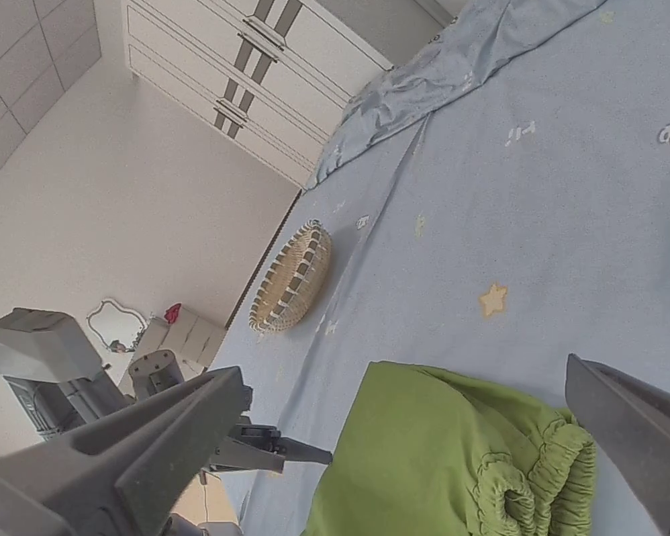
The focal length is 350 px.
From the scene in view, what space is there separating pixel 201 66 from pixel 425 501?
2.291m

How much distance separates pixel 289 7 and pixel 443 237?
1338mm

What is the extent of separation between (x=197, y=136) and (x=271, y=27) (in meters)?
2.348

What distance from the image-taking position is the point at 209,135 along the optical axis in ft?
11.177

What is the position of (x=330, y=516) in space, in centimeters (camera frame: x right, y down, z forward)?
(-1.2, 24.6, 31.9)

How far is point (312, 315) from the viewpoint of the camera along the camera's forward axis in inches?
27.86

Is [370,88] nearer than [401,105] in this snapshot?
No

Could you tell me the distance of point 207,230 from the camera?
352.6 cm

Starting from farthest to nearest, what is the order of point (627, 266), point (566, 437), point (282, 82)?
point (282, 82) → point (627, 266) → point (566, 437)

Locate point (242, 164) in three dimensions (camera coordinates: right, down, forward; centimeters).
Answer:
(-98.8, -105.0, 353.4)

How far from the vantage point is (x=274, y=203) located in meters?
3.638

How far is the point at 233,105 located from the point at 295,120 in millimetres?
478

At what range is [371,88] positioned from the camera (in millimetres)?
1233

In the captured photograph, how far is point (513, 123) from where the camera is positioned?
42.5 centimetres

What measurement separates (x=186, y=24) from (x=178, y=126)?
197.6cm

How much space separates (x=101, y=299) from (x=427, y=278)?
12.527 ft

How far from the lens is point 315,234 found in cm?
70.9

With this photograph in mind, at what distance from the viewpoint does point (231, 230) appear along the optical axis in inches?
140.83

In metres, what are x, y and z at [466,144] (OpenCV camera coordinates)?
(0.213, -0.198, 0.515)

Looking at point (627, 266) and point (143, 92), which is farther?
point (143, 92)

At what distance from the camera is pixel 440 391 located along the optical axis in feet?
0.905

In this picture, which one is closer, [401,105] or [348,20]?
[401,105]

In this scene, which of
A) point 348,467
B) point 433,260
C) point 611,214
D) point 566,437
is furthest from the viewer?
point 433,260
